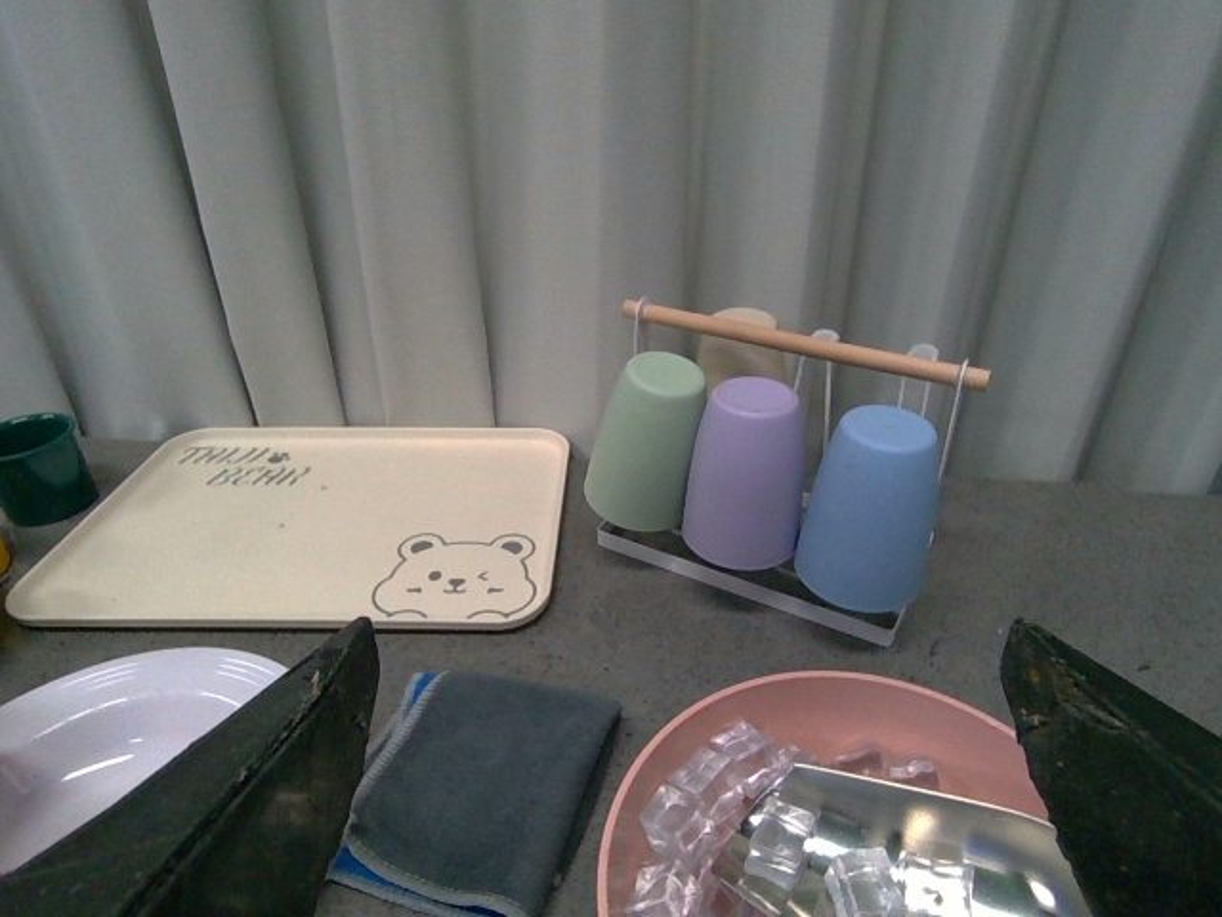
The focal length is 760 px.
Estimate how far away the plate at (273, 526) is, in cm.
61.2
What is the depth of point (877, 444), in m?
0.411
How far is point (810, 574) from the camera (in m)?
0.464
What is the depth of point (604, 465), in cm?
51.8
